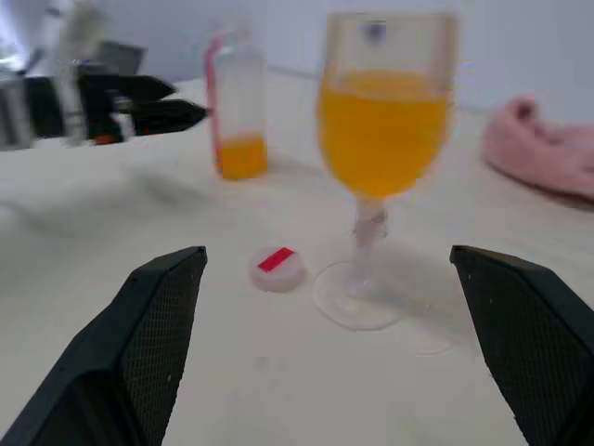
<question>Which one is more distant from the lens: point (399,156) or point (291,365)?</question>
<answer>point (291,365)</answer>
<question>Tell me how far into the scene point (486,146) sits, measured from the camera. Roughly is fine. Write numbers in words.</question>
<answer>seventeen inches</answer>
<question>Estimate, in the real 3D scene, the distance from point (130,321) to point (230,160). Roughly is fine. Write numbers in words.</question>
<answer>thirteen inches</answer>
